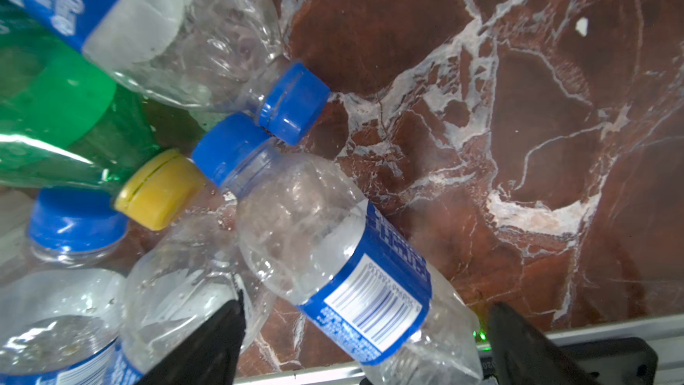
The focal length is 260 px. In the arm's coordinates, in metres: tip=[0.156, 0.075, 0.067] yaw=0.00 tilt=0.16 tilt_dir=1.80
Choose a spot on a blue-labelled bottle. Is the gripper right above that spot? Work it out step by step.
Blue-labelled bottle: at (324, 276)
Where the gripper would land: (360, 313)
Error right in the picture ~ -0.013 m
Error up in the picture ~ 0.014 m
Picture right, in the arm's axes = (cos(yaw), sin(yaw)) = (cos(0.00), sin(0.00)) = (1.000, 0.000)
Picture up, in the arm's axes = (-sin(yaw), cos(yaw)) = (0.000, 1.000)
Move = error right * picture right + error up * picture up = -0.013 * (1.000, 0.000) + 0.014 * (0.000, 1.000) = (-0.013, 0.014) m
Target = tip + move = (0.156, 0.075) + (-0.013, 0.014) = (0.143, 0.089) m
Length of the move = sqrt((-0.013)**2 + 0.014**2) = 0.019 m
Lined up (within 0.02 m)? 0.019 < 0.02, so yes
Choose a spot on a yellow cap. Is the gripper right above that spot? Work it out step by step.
Yellow cap: at (156, 194)
Where the gripper would land: (360, 313)
Error right in the picture ~ -0.083 m
Error up in the picture ~ 0.034 m
Picture right, in the arm's axes = (cos(yaw), sin(yaw)) = (cos(0.00), sin(0.00)) = (1.000, 0.000)
Picture up, in the arm's axes = (-sin(yaw), cos(yaw)) = (0.000, 1.000)
Move = error right * picture right + error up * picture up = -0.083 * (1.000, 0.000) + 0.034 * (0.000, 1.000) = (-0.083, 0.034) m
Target = tip + move = (0.156, 0.075) + (-0.083, 0.034) = (0.073, 0.109) m
Length of the move = sqrt((-0.083)**2 + 0.034**2) = 0.090 m
Lined up (within 0.02 m)? 0.090 >= 0.02, so no
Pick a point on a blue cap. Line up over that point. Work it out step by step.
Blue cap: at (299, 95)
Where the gripper would land: (360, 313)
Error right in the picture ~ -0.025 m
Error up in the picture ~ 0.069 m
Picture right, in the arm's axes = (cos(yaw), sin(yaw)) = (cos(0.00), sin(0.00)) = (1.000, 0.000)
Picture up, in the arm's axes = (-sin(yaw), cos(yaw)) = (0.000, 1.000)
Move = error right * picture right + error up * picture up = -0.025 * (1.000, 0.000) + 0.069 * (0.000, 1.000) = (-0.025, 0.069) m
Target = tip + move = (0.156, 0.075) + (-0.025, 0.069) = (0.131, 0.144) m
Length of the move = sqrt((-0.025)**2 + 0.069**2) = 0.073 m
Lined up to begin with (within 0.02 m)? 0.073 >= 0.02, so no
